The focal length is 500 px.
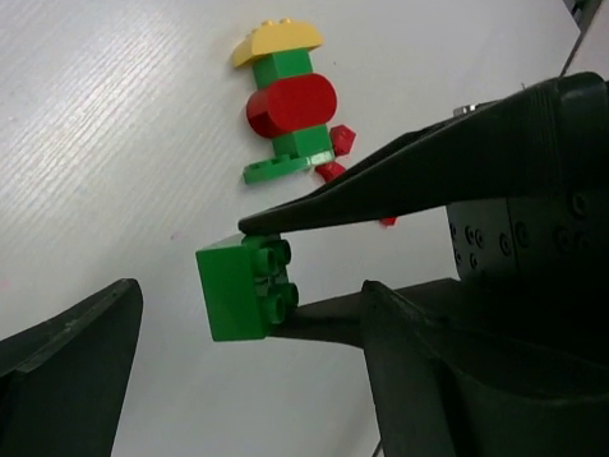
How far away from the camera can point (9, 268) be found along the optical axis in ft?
0.930

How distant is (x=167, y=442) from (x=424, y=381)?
300 mm

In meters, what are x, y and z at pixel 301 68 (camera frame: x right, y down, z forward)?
(-0.002, -0.117, 0.365)

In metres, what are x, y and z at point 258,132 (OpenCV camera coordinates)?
(-0.035, -0.073, 0.376)

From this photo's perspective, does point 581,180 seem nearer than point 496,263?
Yes

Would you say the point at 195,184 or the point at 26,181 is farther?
the point at 195,184

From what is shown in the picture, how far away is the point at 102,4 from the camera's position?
315 millimetres

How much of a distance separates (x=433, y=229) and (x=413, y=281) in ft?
0.182

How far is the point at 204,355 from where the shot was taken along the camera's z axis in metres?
0.353

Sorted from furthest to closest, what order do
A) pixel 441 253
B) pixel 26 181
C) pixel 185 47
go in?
pixel 441 253, pixel 185 47, pixel 26 181

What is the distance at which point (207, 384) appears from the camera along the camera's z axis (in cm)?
35.4

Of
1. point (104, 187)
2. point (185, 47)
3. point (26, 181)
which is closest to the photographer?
point (26, 181)

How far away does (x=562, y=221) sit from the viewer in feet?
0.410

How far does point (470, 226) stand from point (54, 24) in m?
0.275

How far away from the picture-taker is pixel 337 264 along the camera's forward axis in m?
0.421

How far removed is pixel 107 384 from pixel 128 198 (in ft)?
0.737

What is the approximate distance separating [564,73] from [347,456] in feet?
1.627

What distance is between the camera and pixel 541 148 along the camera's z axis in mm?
103

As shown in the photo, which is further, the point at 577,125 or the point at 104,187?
the point at 104,187

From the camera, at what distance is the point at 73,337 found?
0.317 ft

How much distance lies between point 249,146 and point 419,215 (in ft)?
0.608

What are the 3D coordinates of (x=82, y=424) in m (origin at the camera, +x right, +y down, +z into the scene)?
(-0.047, 0.041, 0.101)

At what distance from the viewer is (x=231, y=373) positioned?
0.365 metres
